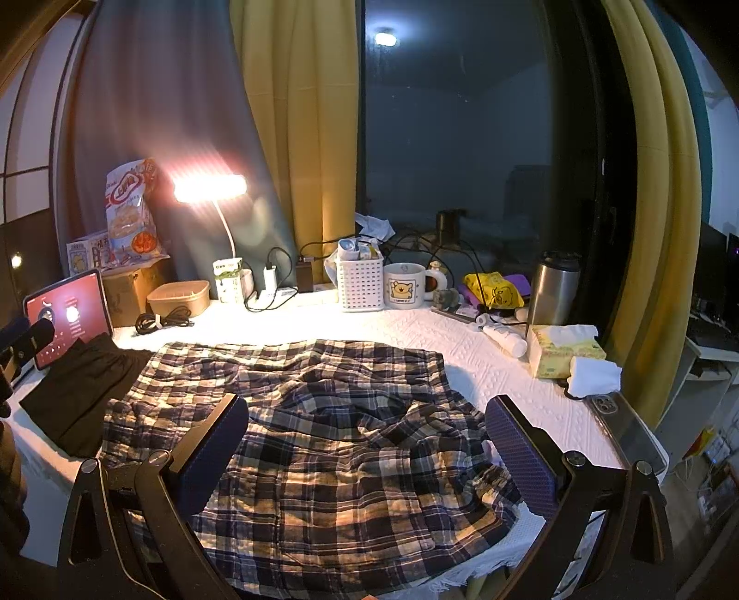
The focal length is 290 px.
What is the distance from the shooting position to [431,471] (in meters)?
0.23

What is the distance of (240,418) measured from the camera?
95 mm

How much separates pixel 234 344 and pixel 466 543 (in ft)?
1.59

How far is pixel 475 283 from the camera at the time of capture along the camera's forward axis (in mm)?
598

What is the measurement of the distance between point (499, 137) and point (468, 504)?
0.95m

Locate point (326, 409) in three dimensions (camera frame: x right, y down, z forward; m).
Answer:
(-0.046, 0.110, 0.321)

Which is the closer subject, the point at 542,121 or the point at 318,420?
the point at 318,420

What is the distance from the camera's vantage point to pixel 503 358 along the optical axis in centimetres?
42.7

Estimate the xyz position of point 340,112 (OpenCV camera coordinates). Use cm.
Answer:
(-5.1, -40.7, 46.0)

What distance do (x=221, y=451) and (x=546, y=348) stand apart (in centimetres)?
41.2

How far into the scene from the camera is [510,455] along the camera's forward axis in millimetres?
81

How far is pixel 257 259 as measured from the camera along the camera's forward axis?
65.0cm

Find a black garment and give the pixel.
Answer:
(79, 392)

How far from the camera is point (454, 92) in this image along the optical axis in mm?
618

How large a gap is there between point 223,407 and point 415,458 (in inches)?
8.30

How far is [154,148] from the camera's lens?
1.553 feet

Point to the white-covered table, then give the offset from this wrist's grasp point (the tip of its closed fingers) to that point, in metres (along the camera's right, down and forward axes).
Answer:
(467, 346), offset (0.175, 0.016, 0.340)

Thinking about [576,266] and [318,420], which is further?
[576,266]
